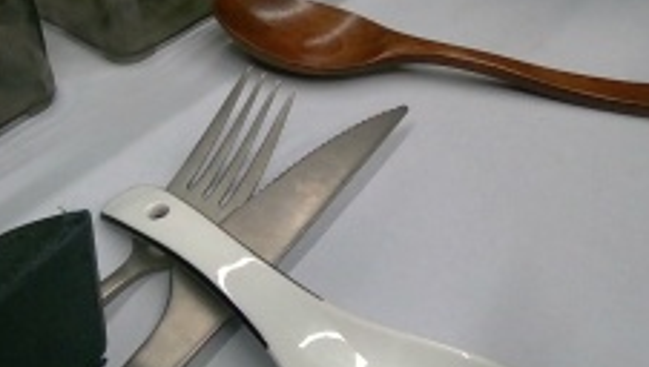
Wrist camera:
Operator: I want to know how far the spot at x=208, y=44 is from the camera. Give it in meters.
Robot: Around 0.240 m.
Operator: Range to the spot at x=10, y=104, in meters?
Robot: It's roughly 0.195 m from the lens.
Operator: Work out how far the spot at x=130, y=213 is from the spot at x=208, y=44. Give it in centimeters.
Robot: Around 9.4 cm, point to point.
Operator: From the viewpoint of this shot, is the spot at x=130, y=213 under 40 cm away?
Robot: yes
